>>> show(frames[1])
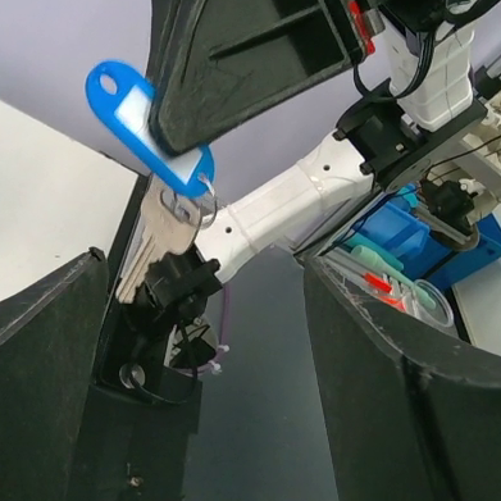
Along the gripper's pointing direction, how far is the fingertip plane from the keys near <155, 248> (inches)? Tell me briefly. Close to 8.3 inches.
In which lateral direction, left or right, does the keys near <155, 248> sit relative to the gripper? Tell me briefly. From what I can see, left.
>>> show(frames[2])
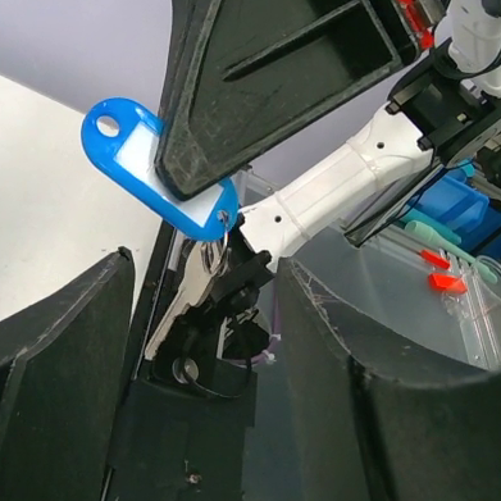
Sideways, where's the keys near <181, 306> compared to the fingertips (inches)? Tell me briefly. Around 1.6 inches left.
